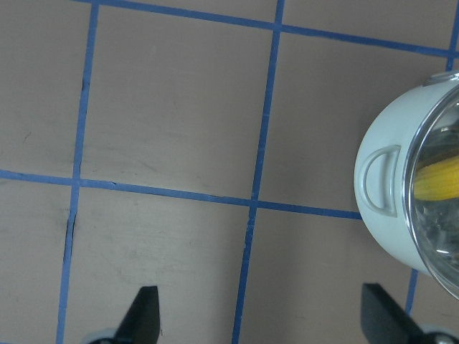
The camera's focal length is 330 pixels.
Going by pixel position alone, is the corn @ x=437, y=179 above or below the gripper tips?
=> The corn @ x=437, y=179 appears above the gripper tips in the photo.
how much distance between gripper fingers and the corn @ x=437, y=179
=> The gap is 318 millimeters.
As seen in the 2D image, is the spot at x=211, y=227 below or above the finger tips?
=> In the 2D image, the spot at x=211, y=227 is above the finger tips.
